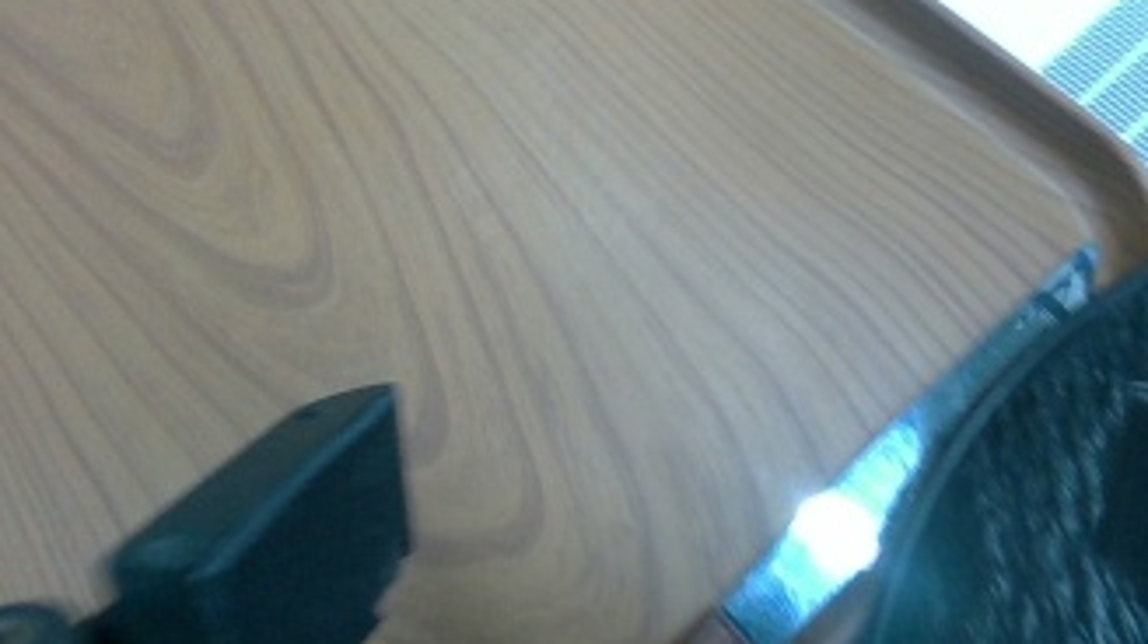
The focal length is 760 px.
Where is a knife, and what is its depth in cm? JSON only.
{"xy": [824, 554], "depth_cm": 14.4}
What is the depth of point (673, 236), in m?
0.166
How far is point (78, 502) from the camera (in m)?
0.153
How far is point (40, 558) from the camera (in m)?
0.150
